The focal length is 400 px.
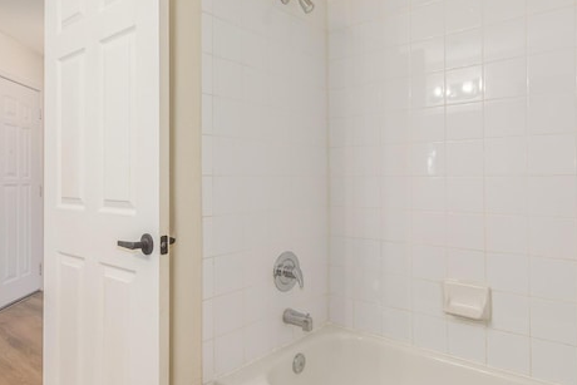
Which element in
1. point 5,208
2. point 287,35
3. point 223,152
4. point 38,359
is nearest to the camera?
point 223,152

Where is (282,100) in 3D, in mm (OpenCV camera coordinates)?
(-24, -392, 1713)

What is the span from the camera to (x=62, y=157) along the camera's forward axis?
1.56 meters

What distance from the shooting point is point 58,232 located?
5.22ft

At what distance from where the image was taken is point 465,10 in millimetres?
1554

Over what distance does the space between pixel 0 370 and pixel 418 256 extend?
2449 mm

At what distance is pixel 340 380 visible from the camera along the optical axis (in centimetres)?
177

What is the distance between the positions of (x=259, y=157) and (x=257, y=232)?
0.30 m

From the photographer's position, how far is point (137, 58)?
1.25 meters

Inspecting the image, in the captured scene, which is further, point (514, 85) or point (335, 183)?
point (335, 183)

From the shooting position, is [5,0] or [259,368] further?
[5,0]

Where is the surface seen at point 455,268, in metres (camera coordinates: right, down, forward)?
(0.67, 0.31, 1.59)

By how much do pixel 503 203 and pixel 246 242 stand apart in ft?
3.21

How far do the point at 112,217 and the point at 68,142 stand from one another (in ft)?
1.36

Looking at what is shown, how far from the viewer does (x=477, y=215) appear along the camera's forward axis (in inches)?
60.7

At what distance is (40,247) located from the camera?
4.04 meters

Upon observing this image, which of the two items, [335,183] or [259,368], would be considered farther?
[335,183]

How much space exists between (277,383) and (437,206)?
94 centimetres

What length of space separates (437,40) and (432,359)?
130 centimetres

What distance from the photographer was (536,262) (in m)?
1.42

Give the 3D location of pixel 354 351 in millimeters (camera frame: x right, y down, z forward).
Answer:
(299, 723, 1802)

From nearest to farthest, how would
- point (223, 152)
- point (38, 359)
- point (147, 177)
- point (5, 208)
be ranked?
point (147, 177) < point (223, 152) < point (38, 359) < point (5, 208)

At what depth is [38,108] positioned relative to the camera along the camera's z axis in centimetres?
399
